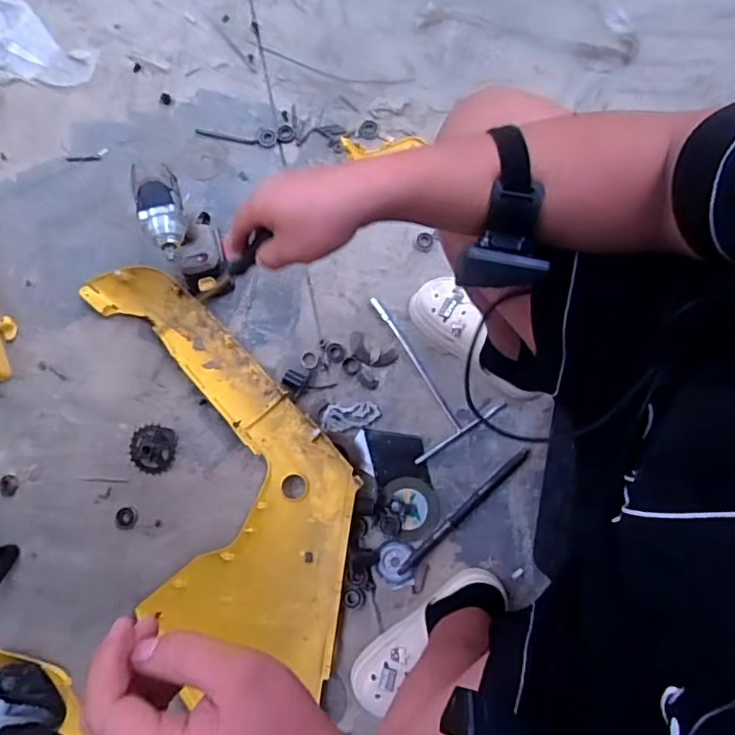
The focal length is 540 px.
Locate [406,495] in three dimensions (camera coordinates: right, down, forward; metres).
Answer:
(0.066, 0.216, 0.918)

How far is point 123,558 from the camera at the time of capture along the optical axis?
931 millimetres

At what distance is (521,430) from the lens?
0.93m

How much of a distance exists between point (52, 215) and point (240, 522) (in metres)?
0.70

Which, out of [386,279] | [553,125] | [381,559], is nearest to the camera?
[553,125]

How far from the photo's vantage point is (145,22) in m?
1.15

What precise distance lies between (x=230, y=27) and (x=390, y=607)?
1184mm

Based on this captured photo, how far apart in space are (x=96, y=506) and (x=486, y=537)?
2.216ft

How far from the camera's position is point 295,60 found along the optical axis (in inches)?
44.24

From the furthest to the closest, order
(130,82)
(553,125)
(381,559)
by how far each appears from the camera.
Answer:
(130,82), (381,559), (553,125)

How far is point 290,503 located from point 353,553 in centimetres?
13.3

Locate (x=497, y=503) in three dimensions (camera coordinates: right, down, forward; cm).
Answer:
(21.8, 22.9, 91.2)

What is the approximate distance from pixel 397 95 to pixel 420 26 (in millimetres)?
186

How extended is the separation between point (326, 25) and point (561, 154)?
97.9cm

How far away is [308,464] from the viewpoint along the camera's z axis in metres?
0.92

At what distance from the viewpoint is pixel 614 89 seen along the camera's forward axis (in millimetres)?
1106

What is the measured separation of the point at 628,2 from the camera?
1157 mm

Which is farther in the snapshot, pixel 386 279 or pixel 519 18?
pixel 519 18

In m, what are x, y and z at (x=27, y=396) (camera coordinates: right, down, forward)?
(-0.628, 0.053, 1.002)

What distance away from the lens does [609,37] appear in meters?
1.13

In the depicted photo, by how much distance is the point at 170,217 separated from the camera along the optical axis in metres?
0.77

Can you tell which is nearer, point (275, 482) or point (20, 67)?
point (275, 482)

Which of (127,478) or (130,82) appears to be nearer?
(127,478)
